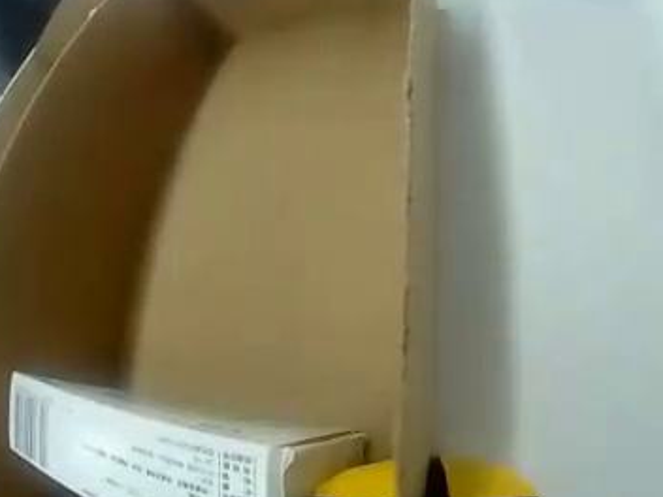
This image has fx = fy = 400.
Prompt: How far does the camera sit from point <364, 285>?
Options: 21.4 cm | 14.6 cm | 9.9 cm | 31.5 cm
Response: 14.6 cm

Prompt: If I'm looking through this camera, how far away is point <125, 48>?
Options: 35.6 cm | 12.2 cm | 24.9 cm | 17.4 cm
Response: 17.4 cm

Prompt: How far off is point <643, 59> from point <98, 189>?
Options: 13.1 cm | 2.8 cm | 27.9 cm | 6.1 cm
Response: 27.9 cm

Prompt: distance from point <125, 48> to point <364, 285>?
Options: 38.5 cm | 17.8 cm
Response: 17.8 cm

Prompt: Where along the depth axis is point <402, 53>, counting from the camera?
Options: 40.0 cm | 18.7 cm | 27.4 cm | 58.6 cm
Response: 18.7 cm

